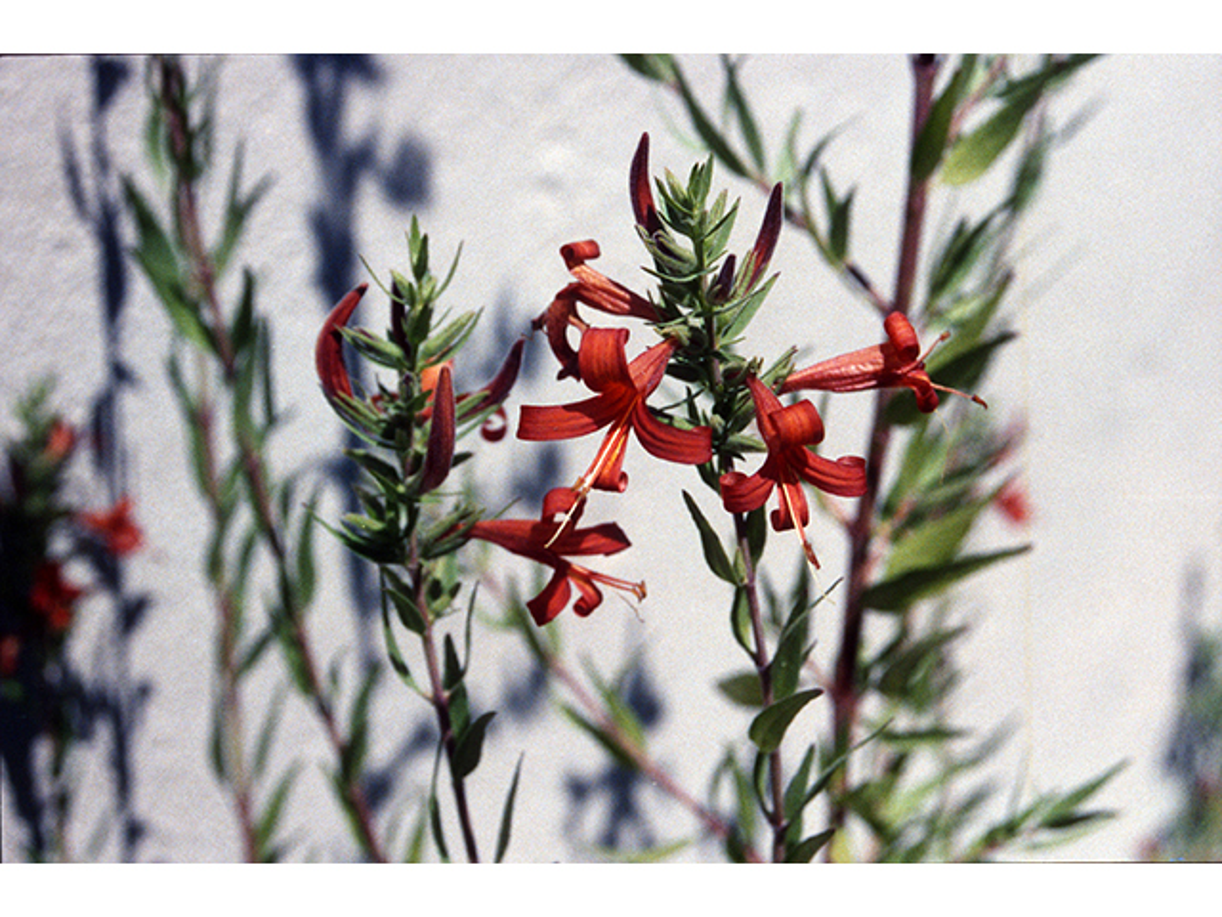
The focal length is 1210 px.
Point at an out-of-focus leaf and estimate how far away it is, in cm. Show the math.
Position in the image: (930, 579)
Endpoints: (863, 602), (1030, 545)
Span in the image = √((1030 - 863)² + (602 - 545)²) = 176 px
Actual span ≈ 4.4 cm
Depth = focal length × actual span / span in the image = 1210 × 4.4 / 176 = 30.2 cm
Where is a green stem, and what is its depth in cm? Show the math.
Position in the image: (251, 447)
Endpoints: (159, 63), (377, 860)
Span in the image = √((377 - 159)² + (860 - 63)²) = 826 px
Actual span ≈ 22.1 cm
Depth = focal length × actual span / span in the image = 1210 × 22.1 / 826 = 32.4 cm
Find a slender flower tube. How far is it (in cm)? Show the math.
Position in the image: (879, 367)
Endpoints: (789, 375), (980, 398)
Span in the image = √((980 - 789)² + (398 - 375)²) = 192 px
Actual span ≈ 3.5 cm
Depth = focal length × actual span / span in the image = 1210 × 3.5 / 192 = 22.1 cm
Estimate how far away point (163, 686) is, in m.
0.38
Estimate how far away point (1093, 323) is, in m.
0.41
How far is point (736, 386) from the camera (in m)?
0.21
